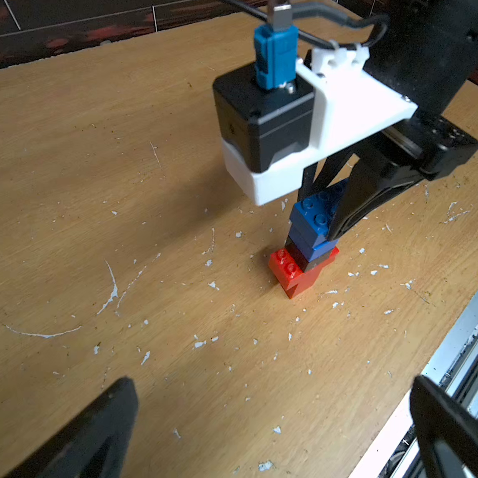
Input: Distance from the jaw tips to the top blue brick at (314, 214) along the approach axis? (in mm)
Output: 133mm
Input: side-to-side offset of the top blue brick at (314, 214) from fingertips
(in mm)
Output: Right 38mm
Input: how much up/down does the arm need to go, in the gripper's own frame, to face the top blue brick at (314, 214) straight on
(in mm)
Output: Up 1mm
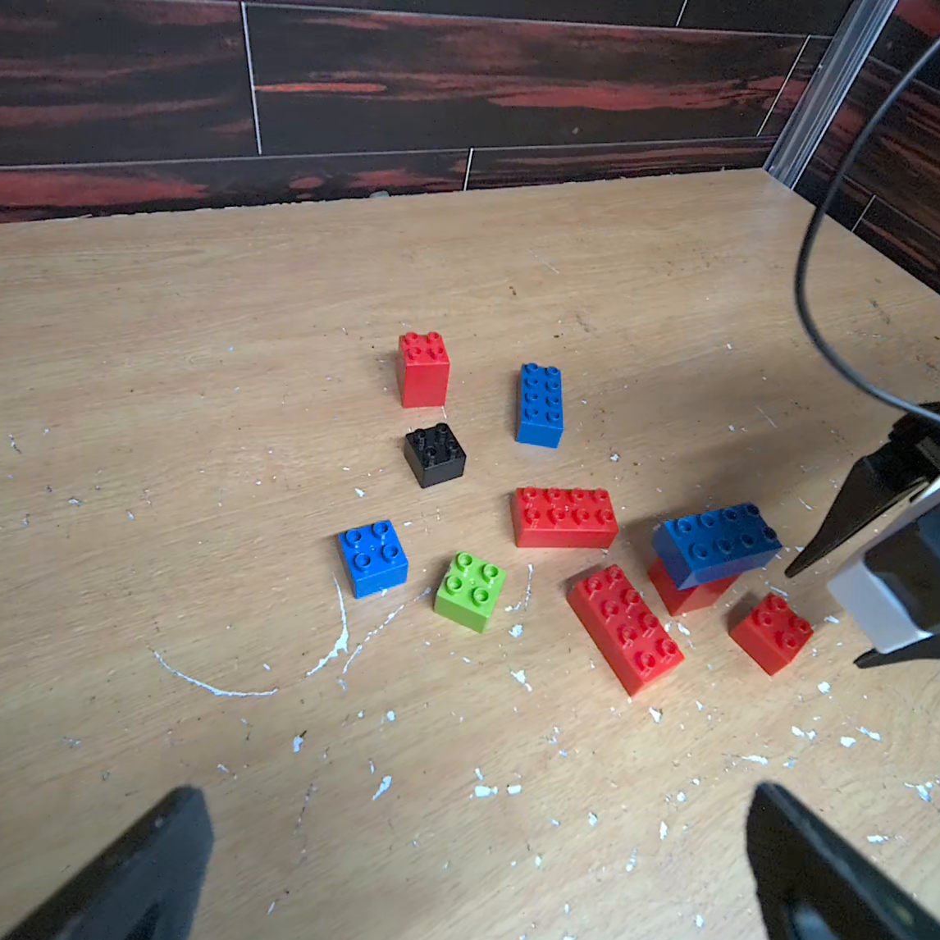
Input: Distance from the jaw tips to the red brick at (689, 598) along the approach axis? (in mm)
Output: 200mm
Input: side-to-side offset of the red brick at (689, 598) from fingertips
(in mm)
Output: Right 133mm
